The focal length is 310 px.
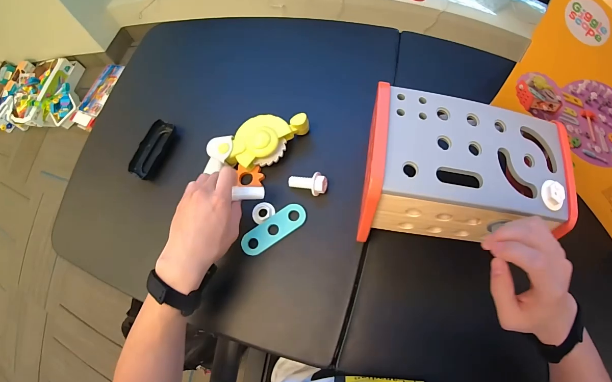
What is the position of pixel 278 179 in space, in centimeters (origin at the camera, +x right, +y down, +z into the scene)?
(-4.2, -1.7, 47.2)

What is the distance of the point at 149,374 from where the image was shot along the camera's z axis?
0.952 feet

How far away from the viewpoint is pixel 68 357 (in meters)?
1.131

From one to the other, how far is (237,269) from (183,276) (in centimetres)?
12.3

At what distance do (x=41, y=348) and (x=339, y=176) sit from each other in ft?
6.256

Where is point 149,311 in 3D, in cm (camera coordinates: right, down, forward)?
(-18.0, 14.0, 31.2)

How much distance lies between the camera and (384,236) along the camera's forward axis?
0.429 metres

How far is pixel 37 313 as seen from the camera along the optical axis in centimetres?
120.3

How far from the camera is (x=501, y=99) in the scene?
0.435 meters

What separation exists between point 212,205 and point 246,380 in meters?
0.473

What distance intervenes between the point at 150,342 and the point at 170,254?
0.361ft

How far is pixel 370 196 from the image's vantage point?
29.3cm

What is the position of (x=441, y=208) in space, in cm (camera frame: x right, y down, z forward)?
(13.8, 1.7, 29.8)

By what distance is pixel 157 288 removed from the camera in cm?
31.4

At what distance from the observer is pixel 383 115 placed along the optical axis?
1.005 feet

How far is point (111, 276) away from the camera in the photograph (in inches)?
18.53
